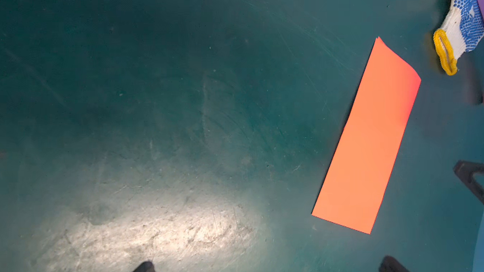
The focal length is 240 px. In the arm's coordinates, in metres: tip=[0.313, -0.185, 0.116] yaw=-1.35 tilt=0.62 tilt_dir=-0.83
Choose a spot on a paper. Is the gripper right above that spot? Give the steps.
Paper: pixel (368, 138)
Going straight down, the gripper lands at: (190, 173)
Offset right in the image ≈ 0.210 m
Offset up in the image ≈ 0.001 m
Image right, in the arm's axes = (cos(yaw), sin(yaw)) = (cos(-1.35), sin(-1.35)) = (0.219, -0.976)
Image up, in the arm's axes = (-sin(yaw), cos(yaw)) = (0.976, 0.219)
Move = offset right × image right + offset up × image up = 0.210 × (0.219, -0.976) + 0.001 × (0.976, 0.219) = (0.047, -0.205) m
Target = tip + move = (0.313, -0.185) + (0.047, -0.205) = (0.360, -0.390) m
Length of the move = √(0.047² + (-0.205)²) = 0.210 m
Lined up (within 0.02 m)? 0.210 ≥ 0.02, so no
